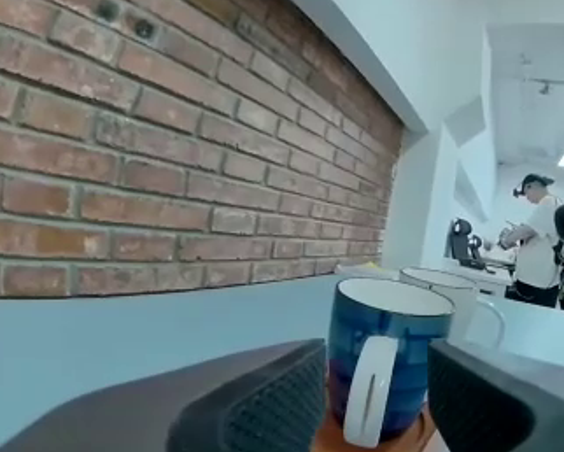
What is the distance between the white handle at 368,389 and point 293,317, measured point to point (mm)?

418

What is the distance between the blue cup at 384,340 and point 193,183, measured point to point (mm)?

480

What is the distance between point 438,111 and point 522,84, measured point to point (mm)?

2621

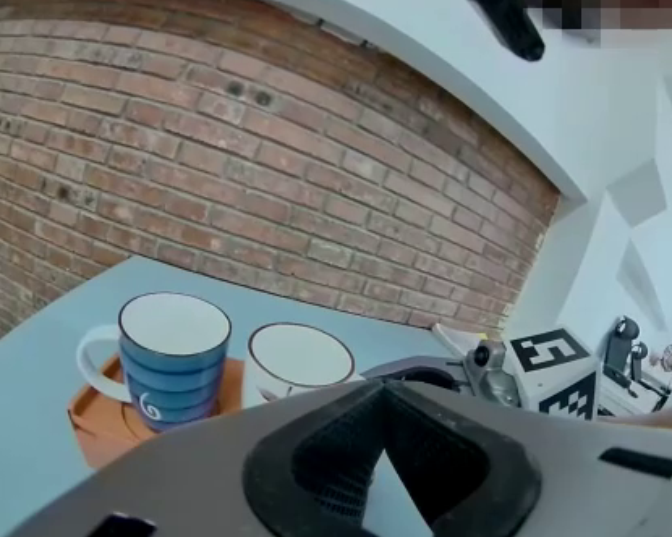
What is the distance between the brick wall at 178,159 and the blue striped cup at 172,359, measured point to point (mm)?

546

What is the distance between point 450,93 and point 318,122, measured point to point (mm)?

350

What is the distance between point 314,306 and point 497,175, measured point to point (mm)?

692

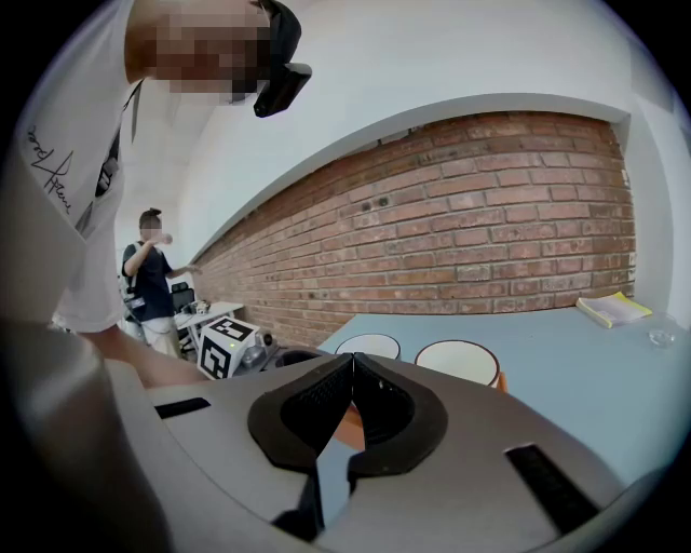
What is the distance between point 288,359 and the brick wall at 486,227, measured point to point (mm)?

617

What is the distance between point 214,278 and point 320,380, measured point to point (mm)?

2404

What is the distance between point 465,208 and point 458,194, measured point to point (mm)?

51

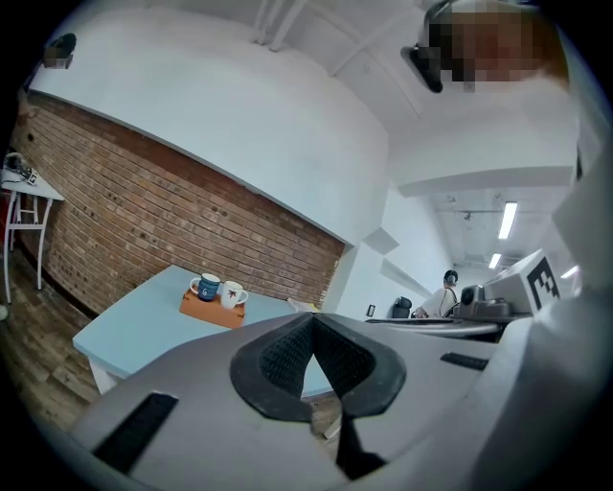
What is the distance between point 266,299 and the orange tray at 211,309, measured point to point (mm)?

551

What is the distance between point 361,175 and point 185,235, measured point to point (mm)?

1508

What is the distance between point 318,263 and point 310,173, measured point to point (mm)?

741

